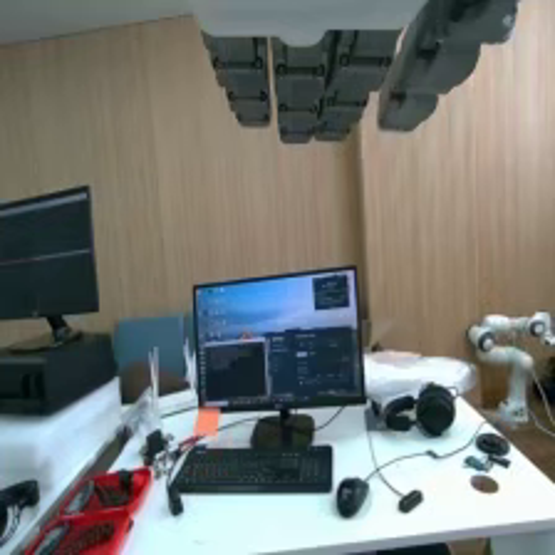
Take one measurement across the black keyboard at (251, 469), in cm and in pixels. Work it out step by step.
True size ≈ 43.2 cm
Edge pixels: (182, 469), (330, 469)
Apparent size = 330 - 182 = 148 px
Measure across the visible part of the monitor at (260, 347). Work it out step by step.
True size ≈ 53.8 cm
Edge pixels: (197, 353), (360, 339)
Apparent size = √((360 - 197)² + (353 - 339)²) = 164 px
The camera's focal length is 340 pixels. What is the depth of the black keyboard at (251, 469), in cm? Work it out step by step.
Depth = focal length × true size / apparent size = 340 × 43.2 / 148 = 99.2 cm
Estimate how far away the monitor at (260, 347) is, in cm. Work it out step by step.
Depth = focal length × true size / apparent size = 340 × 53.8 / 164 = 111.5 cm
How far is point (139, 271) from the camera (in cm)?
291.4
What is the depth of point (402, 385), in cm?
112.4
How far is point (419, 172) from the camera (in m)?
2.482
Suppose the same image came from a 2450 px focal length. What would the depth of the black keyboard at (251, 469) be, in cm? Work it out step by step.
Depth = focal length × true size / apparent size = 2450 × 43.2 / 148 = 715.1 cm
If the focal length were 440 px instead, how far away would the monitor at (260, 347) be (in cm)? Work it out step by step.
Depth = focal length × true size / apparent size = 440 × 53.8 / 164 = 144.3 cm
